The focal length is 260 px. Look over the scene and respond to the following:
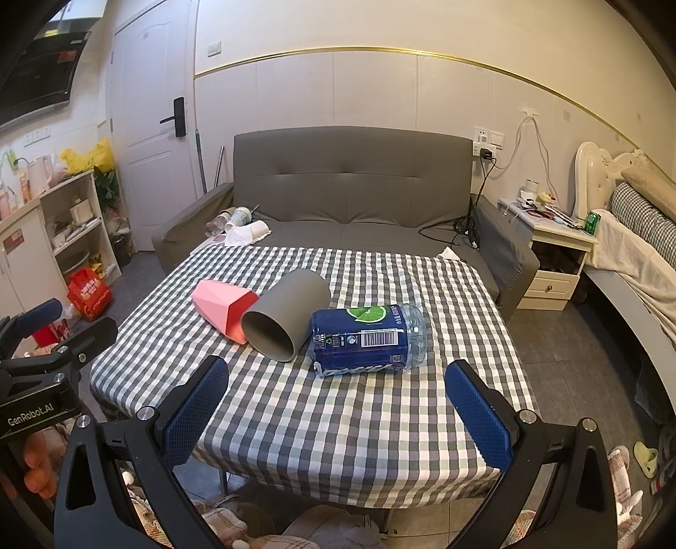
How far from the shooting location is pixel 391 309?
0.860 feet

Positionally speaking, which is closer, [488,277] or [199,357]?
[199,357]

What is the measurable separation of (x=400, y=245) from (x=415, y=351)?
79.8 cm

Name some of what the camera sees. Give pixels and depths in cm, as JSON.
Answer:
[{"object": "grey cup", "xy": [283, 319], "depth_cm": 25.0}, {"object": "nightstand", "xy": [554, 249], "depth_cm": 101.2}, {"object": "bottle", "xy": [366, 340], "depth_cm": 23.8}, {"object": "pink cup", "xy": [224, 306], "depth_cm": 27.8}]

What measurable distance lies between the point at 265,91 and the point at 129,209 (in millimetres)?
1422

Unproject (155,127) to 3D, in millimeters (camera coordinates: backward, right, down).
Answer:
(-1135, -1174, -1008)

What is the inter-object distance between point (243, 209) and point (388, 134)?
2.440 feet

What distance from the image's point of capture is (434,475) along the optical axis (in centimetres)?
17.0

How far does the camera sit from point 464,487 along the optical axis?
17.5 centimetres

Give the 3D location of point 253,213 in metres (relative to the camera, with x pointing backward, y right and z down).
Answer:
(-1.216, -0.419, -0.351)

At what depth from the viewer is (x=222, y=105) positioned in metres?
1.066

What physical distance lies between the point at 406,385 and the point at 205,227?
1107mm

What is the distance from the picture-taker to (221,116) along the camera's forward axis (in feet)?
3.620

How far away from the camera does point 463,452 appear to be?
0.185 m

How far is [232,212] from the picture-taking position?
1153 millimetres

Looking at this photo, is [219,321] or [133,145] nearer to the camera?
[219,321]

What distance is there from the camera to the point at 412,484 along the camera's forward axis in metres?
0.173
